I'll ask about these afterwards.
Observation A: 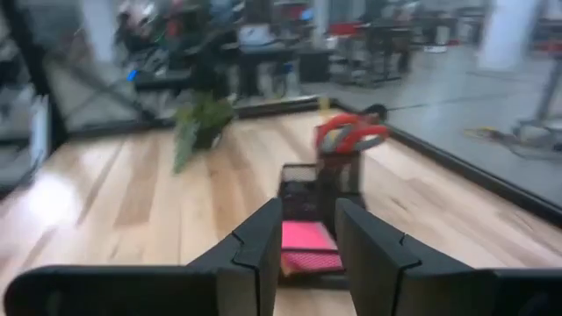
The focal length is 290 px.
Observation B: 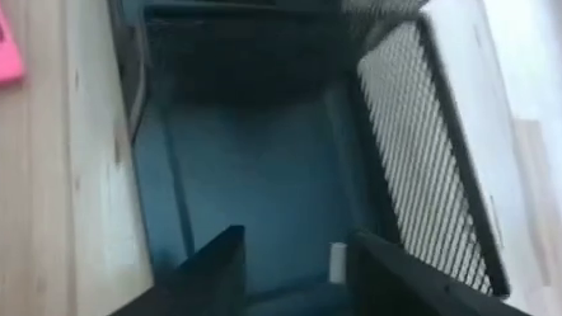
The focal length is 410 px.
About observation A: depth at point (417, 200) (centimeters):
42
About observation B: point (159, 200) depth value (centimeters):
14
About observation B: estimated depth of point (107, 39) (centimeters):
16
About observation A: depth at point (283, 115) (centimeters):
83
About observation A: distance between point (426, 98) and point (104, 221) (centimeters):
426
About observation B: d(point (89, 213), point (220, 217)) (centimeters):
5
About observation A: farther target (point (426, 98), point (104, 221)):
point (426, 98)
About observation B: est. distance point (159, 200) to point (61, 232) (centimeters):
3
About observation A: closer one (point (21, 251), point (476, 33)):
point (21, 251)
